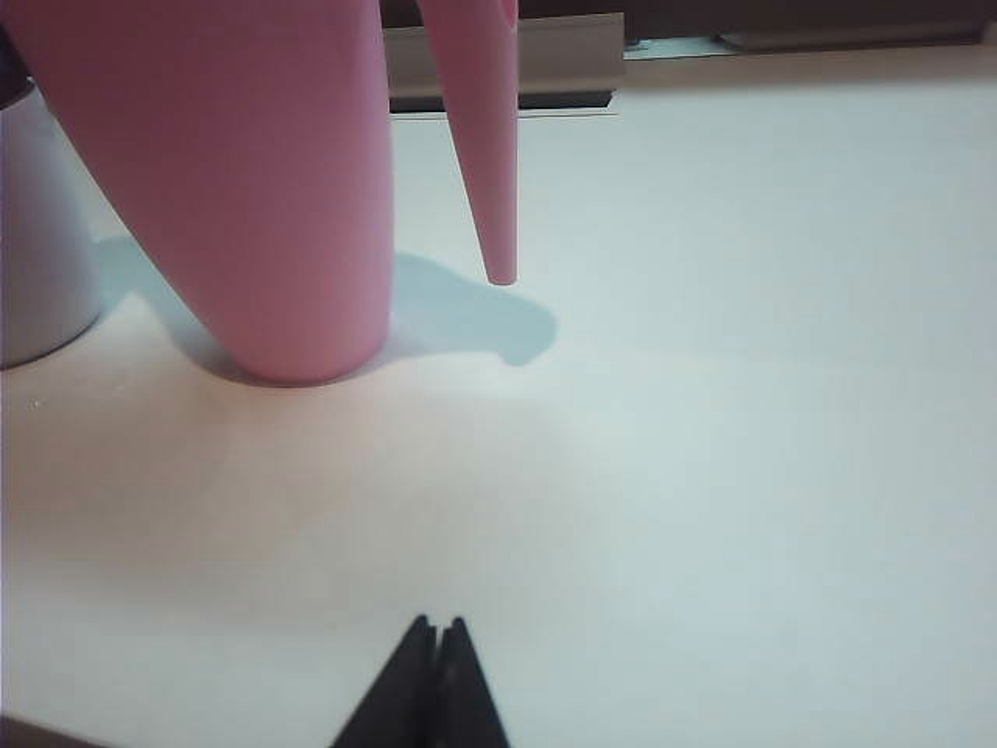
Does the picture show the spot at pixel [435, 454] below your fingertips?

No

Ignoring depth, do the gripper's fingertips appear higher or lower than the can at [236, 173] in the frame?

Lower

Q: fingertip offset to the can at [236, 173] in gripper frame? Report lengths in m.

Left by 0.091 m, up by 0.010 m, forward by 0.188 m

